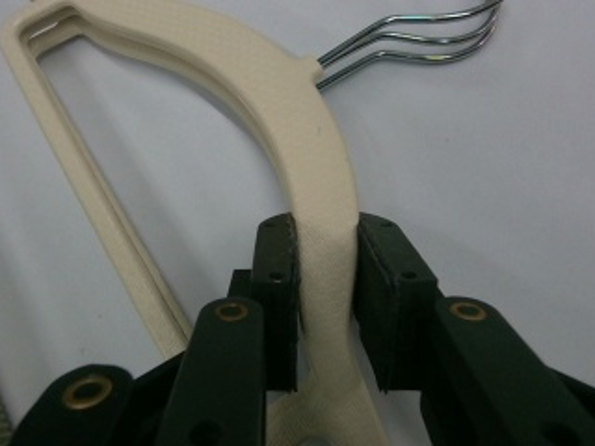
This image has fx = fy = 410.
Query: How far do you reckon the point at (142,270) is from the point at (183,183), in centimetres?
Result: 3.1 cm
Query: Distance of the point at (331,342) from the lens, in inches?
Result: 3.3 in
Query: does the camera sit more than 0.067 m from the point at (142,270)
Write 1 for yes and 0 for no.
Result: 1
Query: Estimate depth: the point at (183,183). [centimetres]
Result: 12.3 cm
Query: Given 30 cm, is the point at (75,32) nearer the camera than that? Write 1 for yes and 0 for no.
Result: 1
